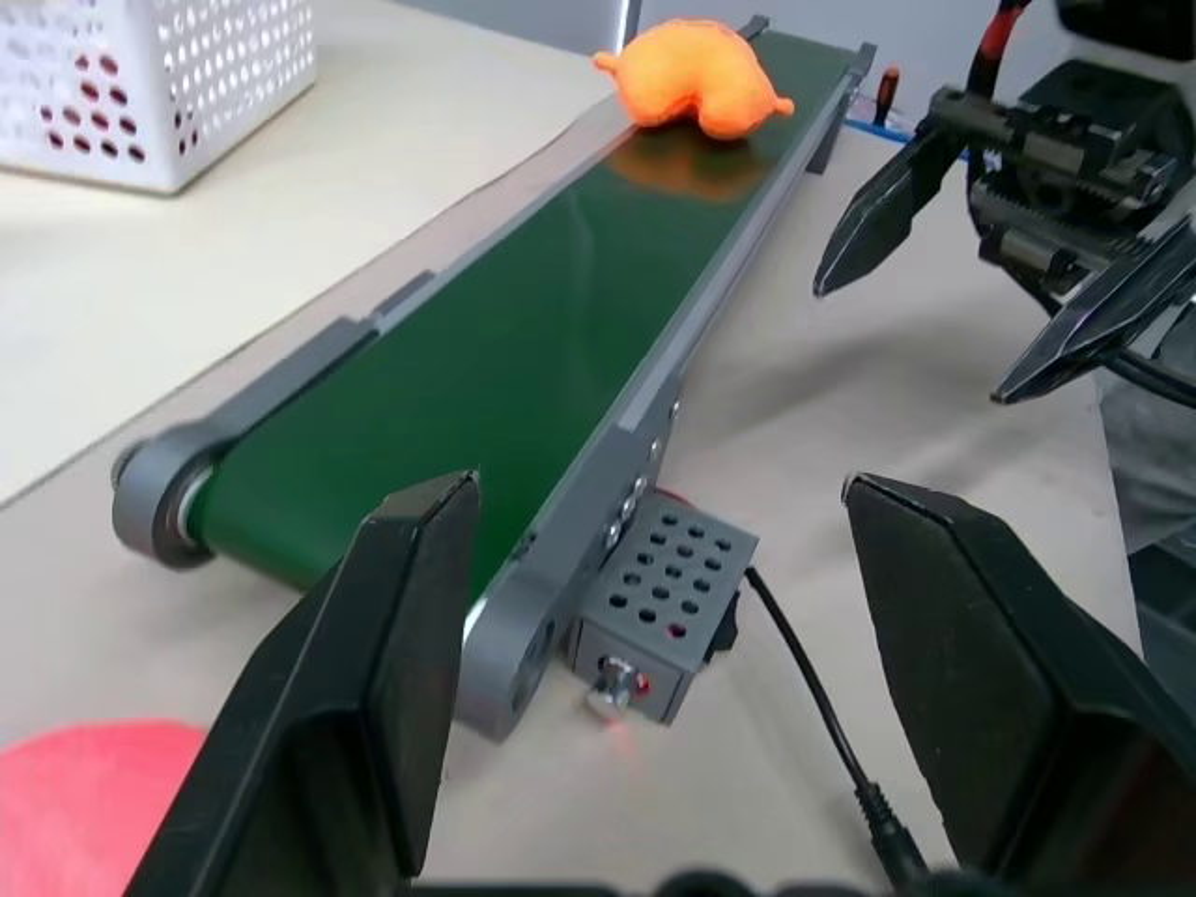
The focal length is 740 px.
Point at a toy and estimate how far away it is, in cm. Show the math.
Pixel: (697, 77)
Opposite edges: (628, 115), (755, 54)
Span in pixels = sqrt((755 - 628)**2 + (115 - 54)**2) = 141 px
Real span ~ 7.9 cm
Depth = focal length * real span / span in pixels = 740 * 7.9 / 141 = 41.5 cm
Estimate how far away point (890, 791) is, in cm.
21.8
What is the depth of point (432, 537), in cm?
7.9
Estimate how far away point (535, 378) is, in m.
0.238
